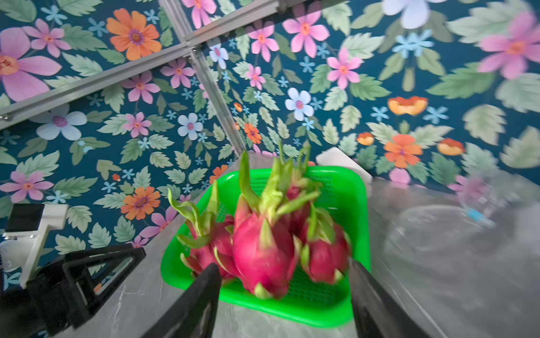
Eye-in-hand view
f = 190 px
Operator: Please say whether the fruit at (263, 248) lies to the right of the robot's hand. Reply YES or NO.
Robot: NO
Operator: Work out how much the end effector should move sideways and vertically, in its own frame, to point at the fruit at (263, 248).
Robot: left by 2.0 cm / down by 10.1 cm
